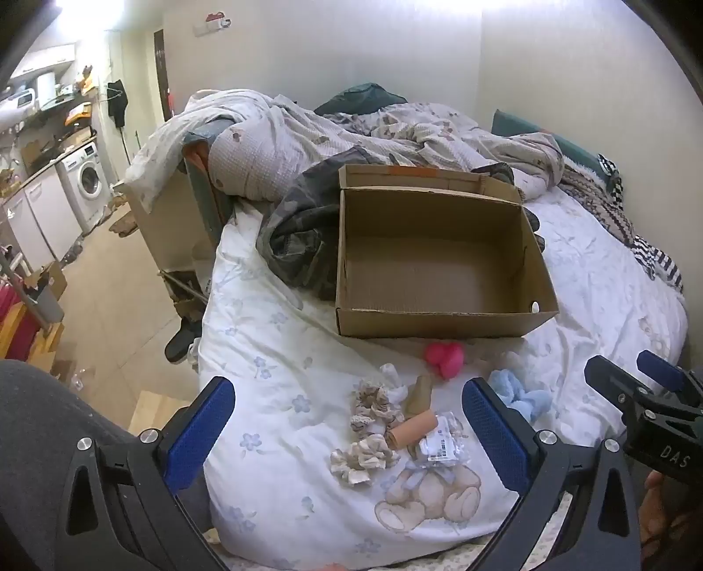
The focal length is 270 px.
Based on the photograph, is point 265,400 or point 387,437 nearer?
point 387,437

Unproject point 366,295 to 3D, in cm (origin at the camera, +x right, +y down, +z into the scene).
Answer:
(2.6, -0.5, 39.0)

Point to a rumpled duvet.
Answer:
(334, 132)

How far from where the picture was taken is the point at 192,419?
7.4 centimetres

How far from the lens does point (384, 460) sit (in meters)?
0.223

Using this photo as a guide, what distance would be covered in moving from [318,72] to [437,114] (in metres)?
0.768

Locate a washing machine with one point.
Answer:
(86, 182)

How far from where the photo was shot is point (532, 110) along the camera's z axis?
3.259 ft

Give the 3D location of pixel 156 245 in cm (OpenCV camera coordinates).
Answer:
(-73.9, -20.5, 83.6)

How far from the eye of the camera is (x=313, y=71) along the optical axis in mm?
1208

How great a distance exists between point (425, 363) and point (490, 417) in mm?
247

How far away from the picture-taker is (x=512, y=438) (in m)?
0.065

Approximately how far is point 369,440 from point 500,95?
198.9 centimetres

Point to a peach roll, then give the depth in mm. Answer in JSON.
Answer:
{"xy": [413, 428], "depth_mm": 245}

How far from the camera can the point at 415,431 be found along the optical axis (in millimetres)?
244

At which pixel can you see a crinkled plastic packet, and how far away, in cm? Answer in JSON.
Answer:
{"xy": [442, 448], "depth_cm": 23.5}

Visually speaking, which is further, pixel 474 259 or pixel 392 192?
pixel 474 259

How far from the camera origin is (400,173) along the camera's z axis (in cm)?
49.5

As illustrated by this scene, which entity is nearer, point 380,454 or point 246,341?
point 380,454

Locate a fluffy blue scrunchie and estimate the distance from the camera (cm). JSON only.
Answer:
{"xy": [523, 398], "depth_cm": 25.2}

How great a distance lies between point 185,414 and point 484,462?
11.45 inches

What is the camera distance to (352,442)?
0.254 m

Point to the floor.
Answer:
[110,281]
